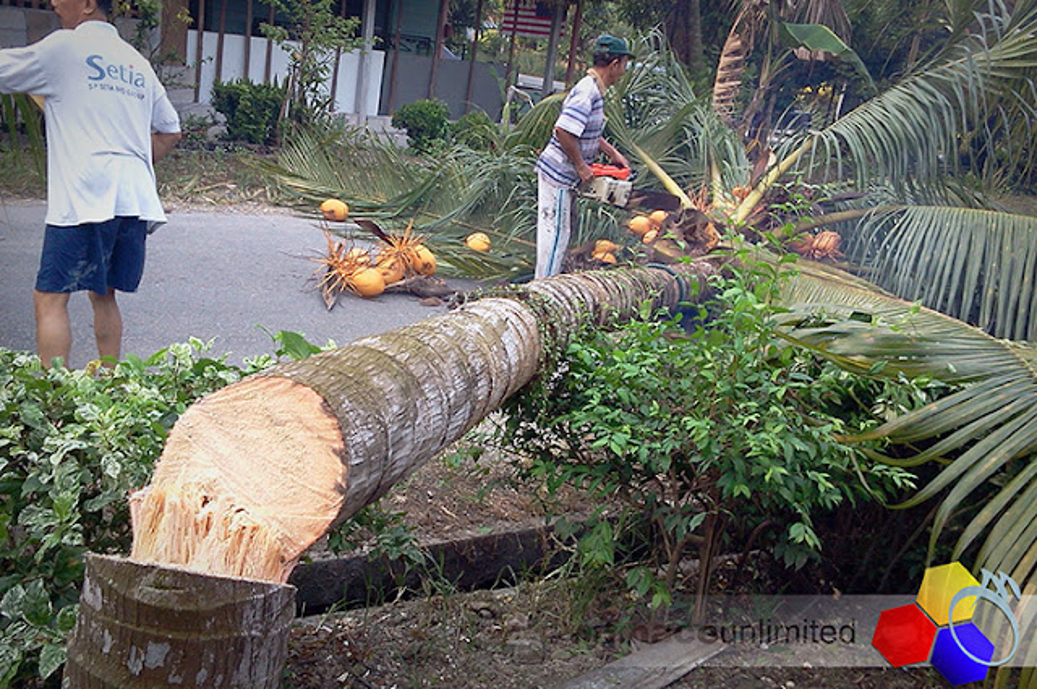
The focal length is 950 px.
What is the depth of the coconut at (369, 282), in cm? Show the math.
Edges: (348, 282), (385, 282)
True size ≈ 25.5 cm
Size in the image = 385 - 348 = 37 px
Depth = focal length * true size / size in the image = 950 * 25.5 / 37 = 654.7 cm
